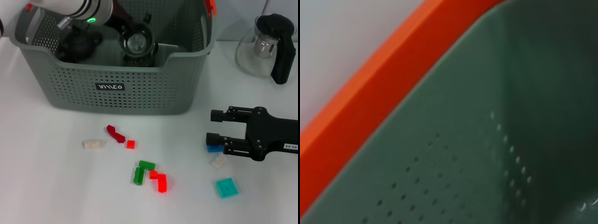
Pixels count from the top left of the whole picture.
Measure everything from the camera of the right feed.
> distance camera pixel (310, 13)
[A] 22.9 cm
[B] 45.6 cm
[A]
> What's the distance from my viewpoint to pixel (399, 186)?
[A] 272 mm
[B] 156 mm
[A]
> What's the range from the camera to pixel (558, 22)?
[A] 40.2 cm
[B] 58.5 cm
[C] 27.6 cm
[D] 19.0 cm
[C]
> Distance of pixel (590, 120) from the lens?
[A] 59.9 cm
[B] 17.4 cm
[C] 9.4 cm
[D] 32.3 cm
[D]
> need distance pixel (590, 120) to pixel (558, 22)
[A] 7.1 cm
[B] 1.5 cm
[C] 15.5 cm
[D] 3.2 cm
[A]
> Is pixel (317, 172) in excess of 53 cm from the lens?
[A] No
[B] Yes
[A]
